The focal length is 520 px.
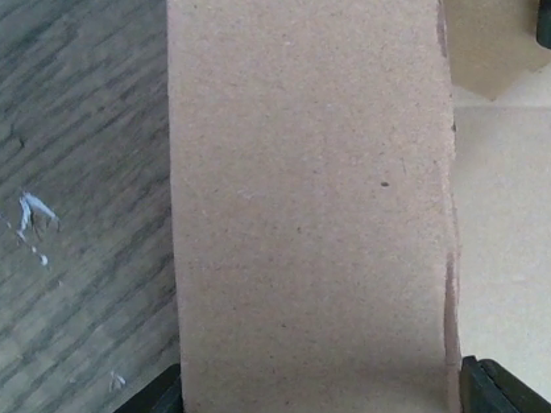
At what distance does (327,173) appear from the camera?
3.36 inches

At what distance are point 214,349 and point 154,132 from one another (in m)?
0.11

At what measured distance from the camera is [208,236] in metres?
0.08

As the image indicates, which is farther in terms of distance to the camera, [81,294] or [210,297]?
[81,294]

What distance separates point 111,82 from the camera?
17.6 cm

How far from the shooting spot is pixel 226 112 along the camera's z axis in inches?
3.41

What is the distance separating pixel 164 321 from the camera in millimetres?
182

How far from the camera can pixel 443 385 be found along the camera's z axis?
8.2 cm

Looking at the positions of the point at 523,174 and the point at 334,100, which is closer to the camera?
the point at 334,100

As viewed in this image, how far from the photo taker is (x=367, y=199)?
0.279ft

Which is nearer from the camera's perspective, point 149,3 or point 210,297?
point 210,297

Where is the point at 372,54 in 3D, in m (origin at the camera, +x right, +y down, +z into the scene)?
(0.017, -0.026, 0.088)

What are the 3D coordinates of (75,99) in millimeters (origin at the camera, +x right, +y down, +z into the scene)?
(-64, -35, 174)

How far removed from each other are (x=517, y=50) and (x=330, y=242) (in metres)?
0.10

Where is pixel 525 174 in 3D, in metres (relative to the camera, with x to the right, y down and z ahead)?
(0.093, -0.012, 0.183)

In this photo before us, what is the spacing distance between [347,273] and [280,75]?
35 mm

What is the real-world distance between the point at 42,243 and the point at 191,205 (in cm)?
11.1

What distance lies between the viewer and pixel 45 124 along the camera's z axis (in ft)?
0.57

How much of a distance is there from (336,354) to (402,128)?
3.9 centimetres

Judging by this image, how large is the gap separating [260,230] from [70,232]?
0.370 feet

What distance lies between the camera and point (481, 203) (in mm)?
178
